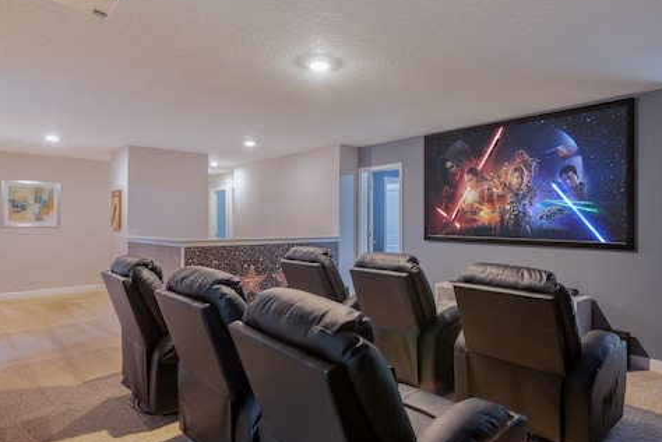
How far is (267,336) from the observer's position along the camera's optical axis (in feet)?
4.86

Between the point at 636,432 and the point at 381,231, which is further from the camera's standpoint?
the point at 381,231

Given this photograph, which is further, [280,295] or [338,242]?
[338,242]

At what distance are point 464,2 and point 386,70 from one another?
3.68ft

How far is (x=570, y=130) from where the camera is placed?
4.01 meters

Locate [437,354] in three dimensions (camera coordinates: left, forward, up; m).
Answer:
(-0.78, 3.01, -0.97)

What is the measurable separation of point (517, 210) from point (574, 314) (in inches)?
101

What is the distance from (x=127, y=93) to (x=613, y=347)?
428 centimetres

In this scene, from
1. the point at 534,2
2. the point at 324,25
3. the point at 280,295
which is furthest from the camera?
the point at 324,25

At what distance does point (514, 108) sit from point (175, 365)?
12.4 feet

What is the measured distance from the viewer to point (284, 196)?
7732 millimetres

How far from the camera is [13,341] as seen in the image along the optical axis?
4878 mm

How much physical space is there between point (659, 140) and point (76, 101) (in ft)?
17.7

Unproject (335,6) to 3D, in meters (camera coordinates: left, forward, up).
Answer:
(-0.04, 2.29, 1.15)

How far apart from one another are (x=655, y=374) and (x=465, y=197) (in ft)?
8.43

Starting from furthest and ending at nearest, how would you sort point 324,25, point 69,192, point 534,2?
point 69,192 → point 324,25 → point 534,2

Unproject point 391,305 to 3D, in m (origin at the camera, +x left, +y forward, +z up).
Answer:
(-0.46, 3.10, -0.62)

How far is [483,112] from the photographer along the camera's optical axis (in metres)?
4.39

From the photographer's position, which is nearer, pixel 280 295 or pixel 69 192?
pixel 280 295

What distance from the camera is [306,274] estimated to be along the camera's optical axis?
12.4 feet

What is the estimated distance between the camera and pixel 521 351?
2.29m

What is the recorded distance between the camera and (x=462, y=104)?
4.10m

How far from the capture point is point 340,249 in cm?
651
